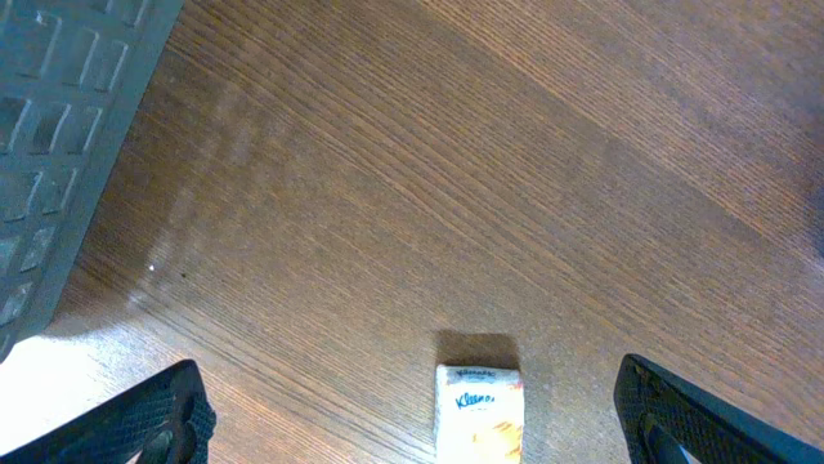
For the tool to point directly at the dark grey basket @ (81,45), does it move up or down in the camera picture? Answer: Up
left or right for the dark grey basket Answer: Left
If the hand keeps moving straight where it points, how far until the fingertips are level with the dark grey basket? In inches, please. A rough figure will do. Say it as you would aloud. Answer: Six inches
